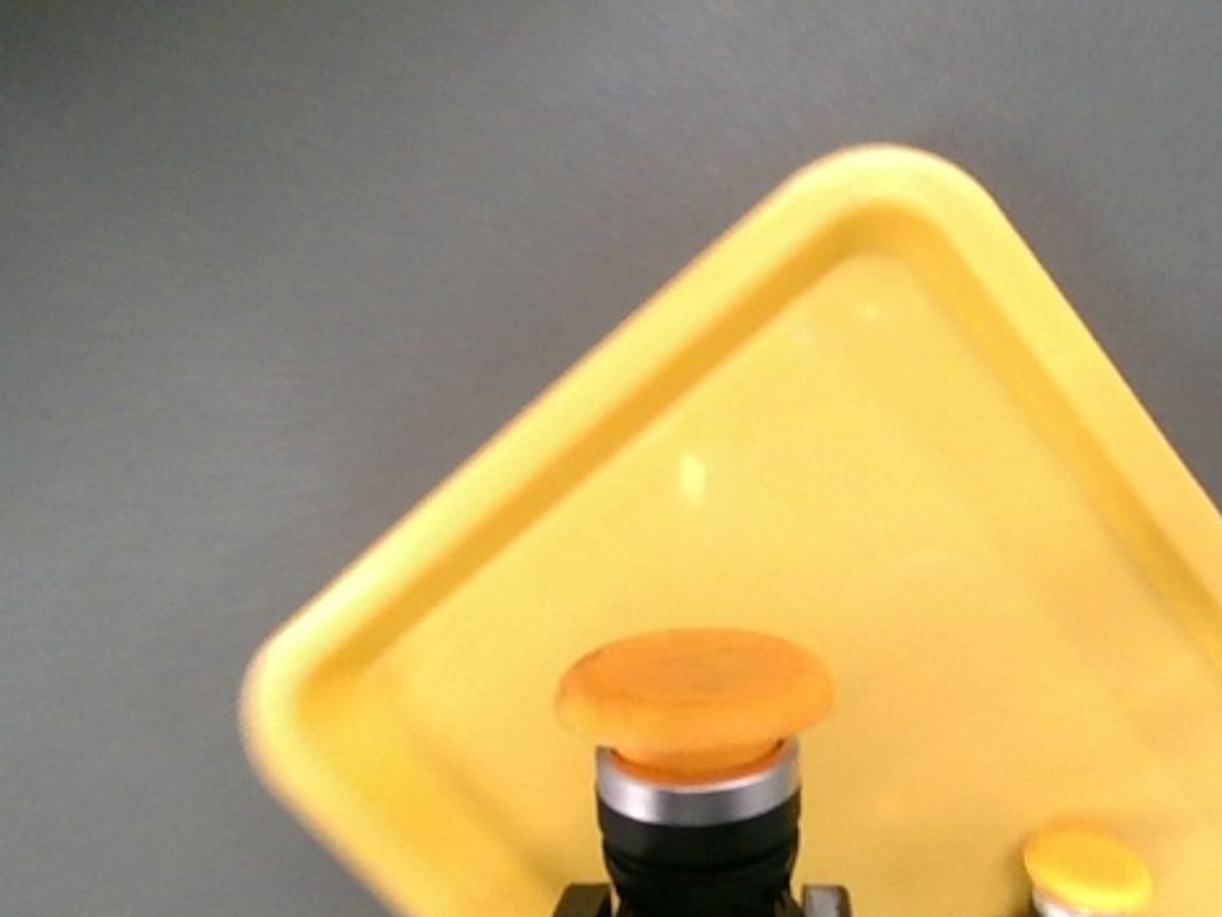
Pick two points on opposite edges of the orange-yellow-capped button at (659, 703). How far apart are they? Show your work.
Physical size ≈ 3.7 cm
Edges: (557, 703), (830, 703)
Size in pixels = 830 - 557 = 273 px
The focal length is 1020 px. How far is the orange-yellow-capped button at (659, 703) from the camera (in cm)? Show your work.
Distance = focal length × physical size / size in pixels = 1020 × 3.7 / 273 = 13.8 cm
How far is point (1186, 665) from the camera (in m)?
0.32
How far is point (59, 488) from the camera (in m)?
0.32
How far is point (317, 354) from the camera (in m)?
0.31
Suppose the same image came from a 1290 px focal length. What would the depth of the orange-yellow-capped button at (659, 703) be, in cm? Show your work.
Distance = focal length × physical size / size in pixels = 1290 × 3.7 / 273 = 17.5 cm
